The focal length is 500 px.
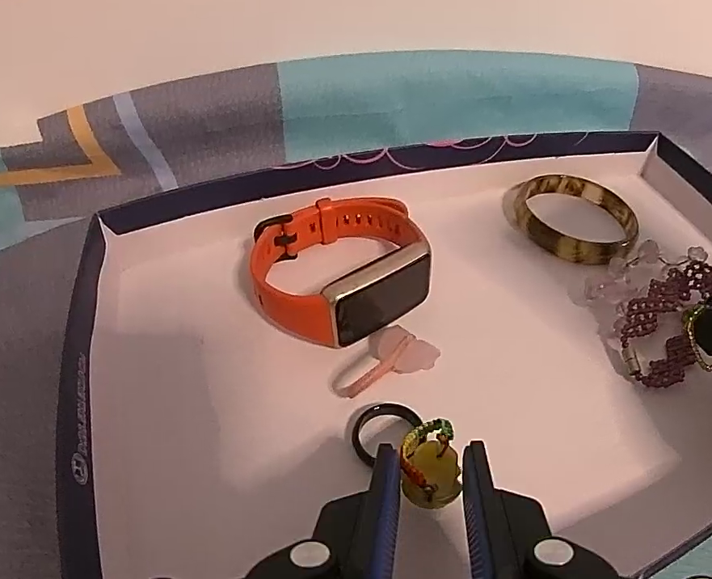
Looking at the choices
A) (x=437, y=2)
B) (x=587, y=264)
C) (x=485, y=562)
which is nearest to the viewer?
(x=485, y=562)

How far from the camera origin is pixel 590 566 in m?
0.066

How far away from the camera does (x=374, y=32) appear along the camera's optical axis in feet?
0.879

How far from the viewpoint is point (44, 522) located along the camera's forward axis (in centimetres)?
12.2

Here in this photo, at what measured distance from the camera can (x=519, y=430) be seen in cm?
14.5

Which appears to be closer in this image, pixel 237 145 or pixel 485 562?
pixel 485 562

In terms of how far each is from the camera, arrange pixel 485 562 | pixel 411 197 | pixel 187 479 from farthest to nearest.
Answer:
pixel 411 197 > pixel 187 479 > pixel 485 562

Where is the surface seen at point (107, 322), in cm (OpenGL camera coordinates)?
(-9.5, -1.0, -17.2)

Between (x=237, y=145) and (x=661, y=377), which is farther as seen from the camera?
(x=237, y=145)

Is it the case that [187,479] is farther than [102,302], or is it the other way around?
[102,302]

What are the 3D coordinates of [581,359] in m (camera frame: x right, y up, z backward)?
(0.081, -0.024, -0.164)

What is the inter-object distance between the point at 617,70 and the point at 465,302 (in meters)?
0.248

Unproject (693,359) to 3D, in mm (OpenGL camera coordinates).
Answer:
(129, -25, -158)

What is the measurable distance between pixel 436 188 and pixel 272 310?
103 millimetres

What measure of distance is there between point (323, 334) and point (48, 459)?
0.350 feet

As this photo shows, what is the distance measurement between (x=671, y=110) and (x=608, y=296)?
0.838ft

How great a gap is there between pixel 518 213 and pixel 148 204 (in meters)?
0.163

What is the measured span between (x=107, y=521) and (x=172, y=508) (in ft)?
0.070

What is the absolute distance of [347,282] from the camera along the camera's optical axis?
157 mm

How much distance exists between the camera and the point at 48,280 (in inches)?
7.83

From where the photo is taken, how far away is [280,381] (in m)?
0.161

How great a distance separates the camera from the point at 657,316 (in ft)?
0.540

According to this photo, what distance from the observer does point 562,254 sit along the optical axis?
7.90 inches
